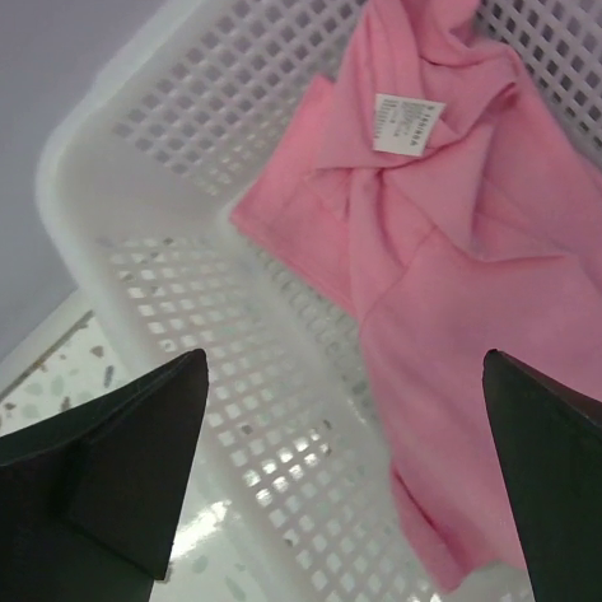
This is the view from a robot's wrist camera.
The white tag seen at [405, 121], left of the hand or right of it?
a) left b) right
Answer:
b
